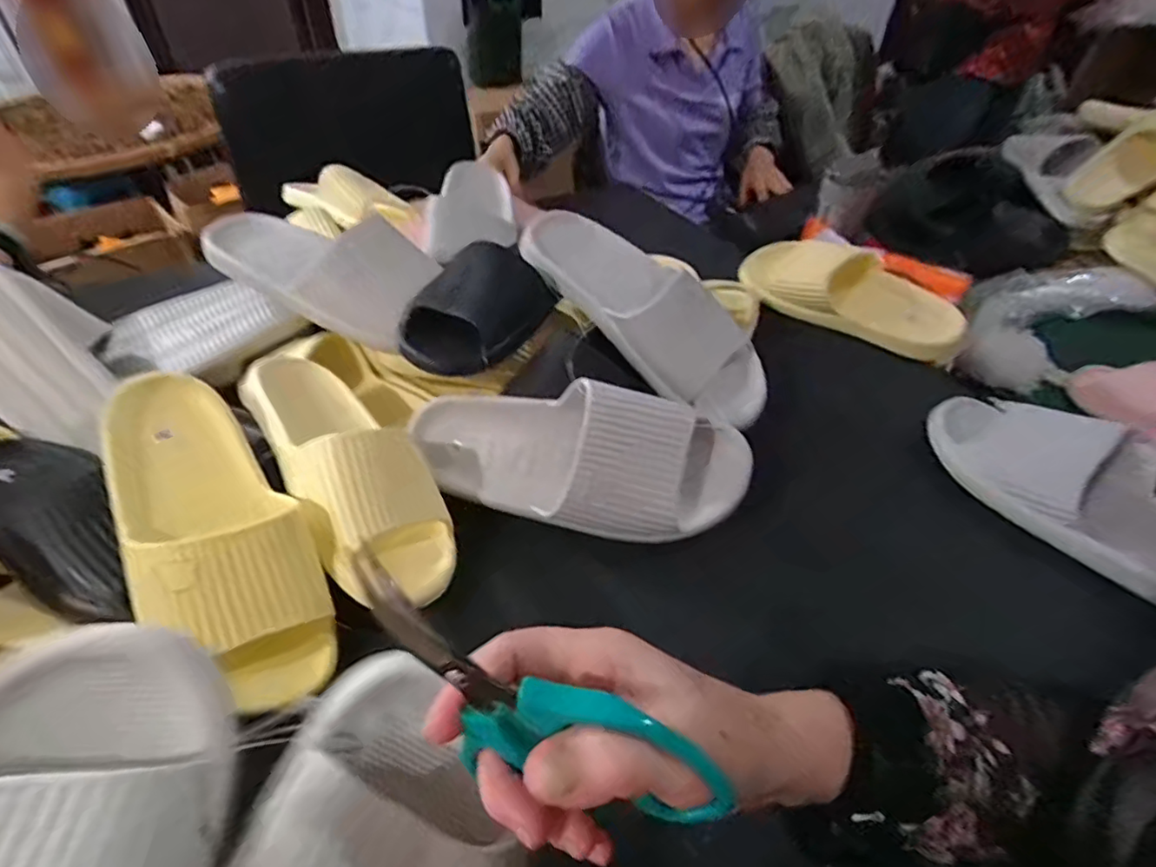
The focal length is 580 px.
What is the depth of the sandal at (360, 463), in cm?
43.3
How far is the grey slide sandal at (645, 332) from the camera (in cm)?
53.2
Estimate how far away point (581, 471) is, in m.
0.421
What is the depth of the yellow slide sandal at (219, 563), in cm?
37.3
